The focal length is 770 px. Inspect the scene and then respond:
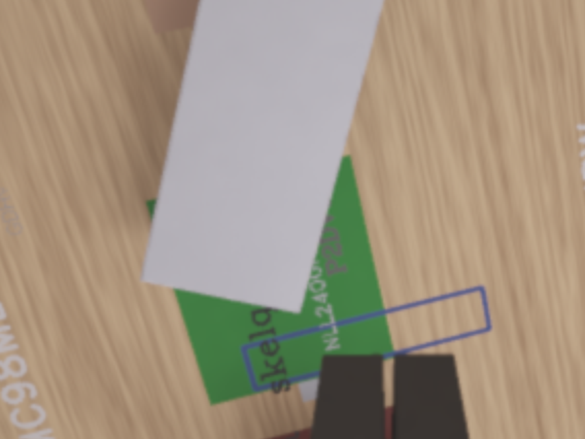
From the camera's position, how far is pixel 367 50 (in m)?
0.264

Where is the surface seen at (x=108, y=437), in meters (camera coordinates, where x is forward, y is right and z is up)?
(0.354, -0.079, -0.096)

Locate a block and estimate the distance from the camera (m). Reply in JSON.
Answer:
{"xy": [272, 81], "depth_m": 0.266}

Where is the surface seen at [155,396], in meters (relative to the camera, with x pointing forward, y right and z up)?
(0.349, -0.058, -0.077)

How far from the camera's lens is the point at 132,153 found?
32.1cm

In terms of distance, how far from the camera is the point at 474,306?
1.123 ft

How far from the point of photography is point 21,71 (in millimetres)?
312

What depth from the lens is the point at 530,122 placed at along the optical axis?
0.320 meters

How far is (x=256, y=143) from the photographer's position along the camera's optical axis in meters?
0.272

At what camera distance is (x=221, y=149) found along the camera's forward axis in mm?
272

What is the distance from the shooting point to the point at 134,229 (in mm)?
329
